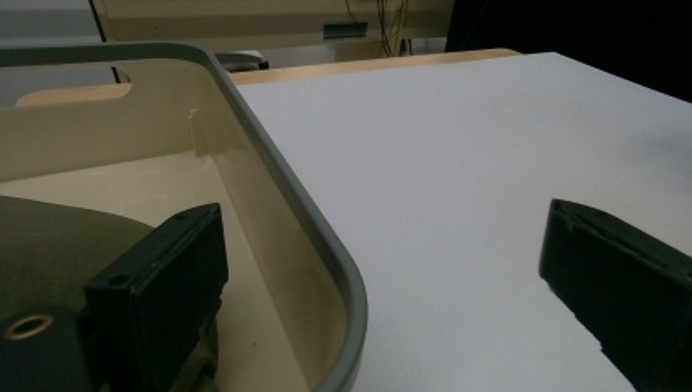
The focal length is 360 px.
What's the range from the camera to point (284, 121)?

Roughly 358 mm.

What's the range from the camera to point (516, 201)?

Roughly 287 mm.

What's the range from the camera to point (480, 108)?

Roughly 426 mm.

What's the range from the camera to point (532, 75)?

Roughly 538 mm.

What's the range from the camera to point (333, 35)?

Roughly 1541 mm.

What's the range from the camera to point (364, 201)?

Roughly 271 mm.

